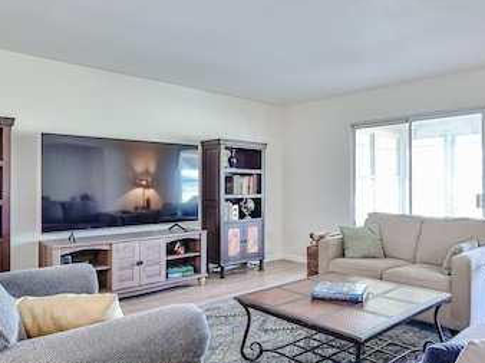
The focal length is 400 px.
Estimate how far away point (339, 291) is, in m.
2.504
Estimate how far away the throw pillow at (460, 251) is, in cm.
335.5
